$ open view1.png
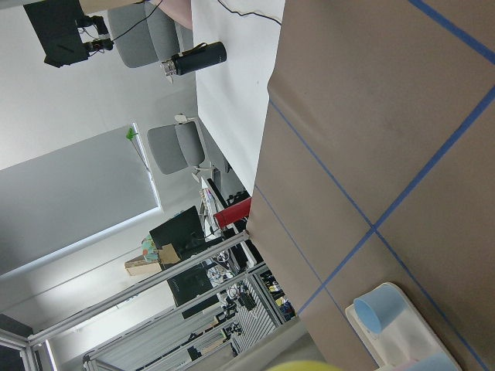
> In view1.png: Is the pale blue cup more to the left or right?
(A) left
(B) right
(B)
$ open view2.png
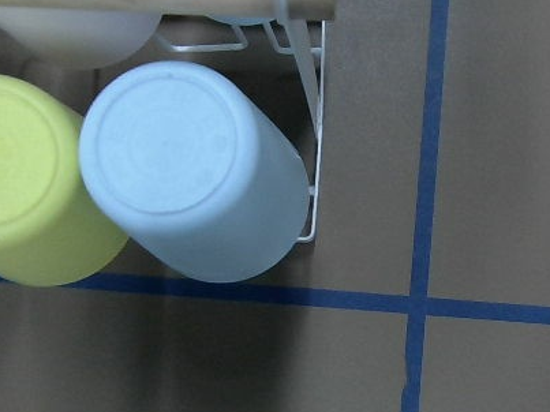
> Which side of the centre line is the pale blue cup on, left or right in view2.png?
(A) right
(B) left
(B)
